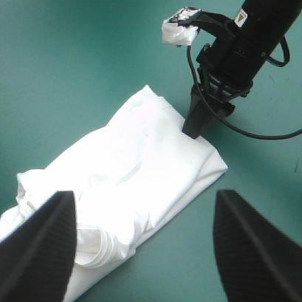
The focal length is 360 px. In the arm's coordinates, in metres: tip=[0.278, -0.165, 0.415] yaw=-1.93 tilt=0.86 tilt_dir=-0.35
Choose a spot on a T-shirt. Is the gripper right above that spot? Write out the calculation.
T-shirt: pixel (126, 168)
Spot straight below the gripper: (150, 288)
Gap right in the picture ≈ -0.028 m
Gap up in the picture ≈ 0.141 m
Picture right, in the arm's axes = (cos(yaw), sin(yaw)) = (cos(-1.93), sin(-1.93)) = (-0.352, -0.936)
Picture up, in the arm's axes = (-sin(yaw), cos(yaw)) = (0.936, -0.352)
Move = gap right · picture right + gap up · picture up = -0.028 · (-0.352, -0.936) + 0.141 · (0.936, -0.352) = (0.142, -0.023) m
New position = tip + move = (0.278, -0.165) + (0.142, -0.023) = (0.420, -0.188) m
Distance to move = √(0.142² + (-0.023)²) = 0.144 m
Lined up (within 0.02 m)? 0.144 ≥ 0.02, so no
